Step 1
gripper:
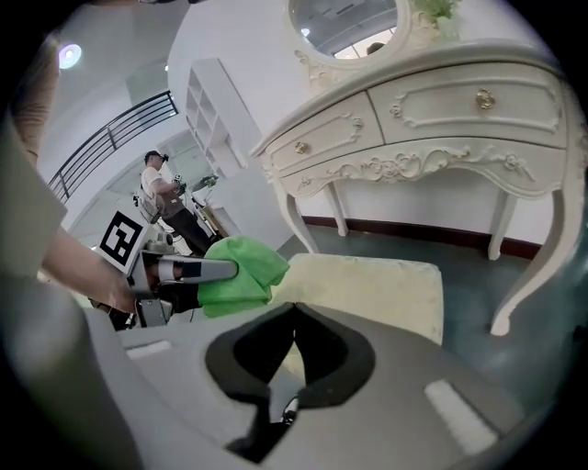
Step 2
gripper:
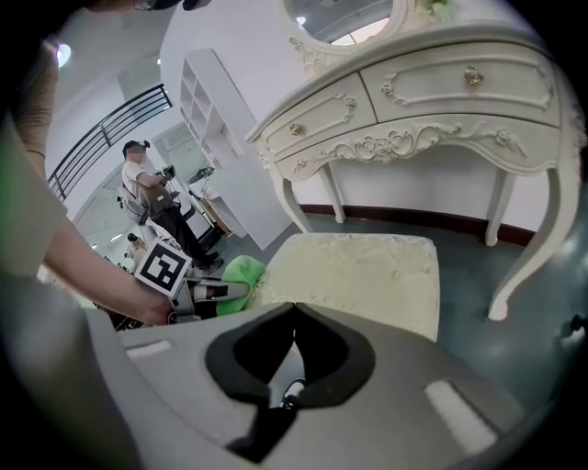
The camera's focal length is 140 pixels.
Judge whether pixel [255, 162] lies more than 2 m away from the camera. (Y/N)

N

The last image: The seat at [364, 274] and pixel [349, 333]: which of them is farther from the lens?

The seat at [364, 274]

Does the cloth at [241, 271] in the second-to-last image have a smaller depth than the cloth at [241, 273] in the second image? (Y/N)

Y

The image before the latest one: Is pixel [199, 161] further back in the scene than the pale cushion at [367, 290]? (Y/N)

Y

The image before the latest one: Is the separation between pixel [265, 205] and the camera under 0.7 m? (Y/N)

N

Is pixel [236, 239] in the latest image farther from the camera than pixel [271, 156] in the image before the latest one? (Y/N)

Y

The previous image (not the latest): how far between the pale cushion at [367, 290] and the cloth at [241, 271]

0.21 m

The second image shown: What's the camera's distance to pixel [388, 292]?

0.16 m

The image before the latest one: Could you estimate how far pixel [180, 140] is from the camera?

2.30 m

